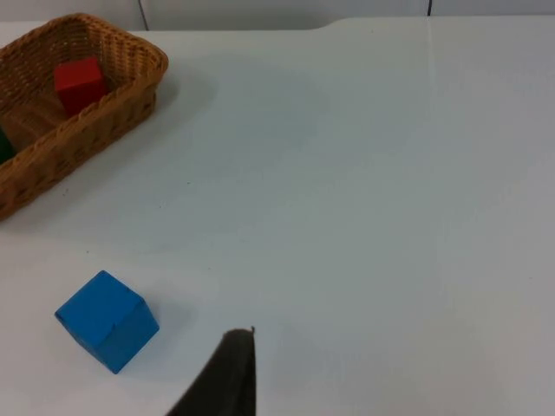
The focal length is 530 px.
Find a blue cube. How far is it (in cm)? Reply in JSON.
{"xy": [107, 320], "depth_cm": 39.2}
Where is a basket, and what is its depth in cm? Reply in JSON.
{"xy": [96, 117], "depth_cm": 53.1}
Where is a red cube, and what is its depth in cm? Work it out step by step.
Location: (81, 84)
Edge pixels: (57, 94), (101, 72)
Span in pixels = √((101 - 57)² + (94 - 72)²) = 49 px
True span ≈ 5.2 cm
Depth = focal length × true span / span in pixels = 530 × 5.2 / 49 = 56.2 cm
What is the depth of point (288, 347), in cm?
41.9
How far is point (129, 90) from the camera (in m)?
0.549
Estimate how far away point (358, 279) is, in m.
0.455
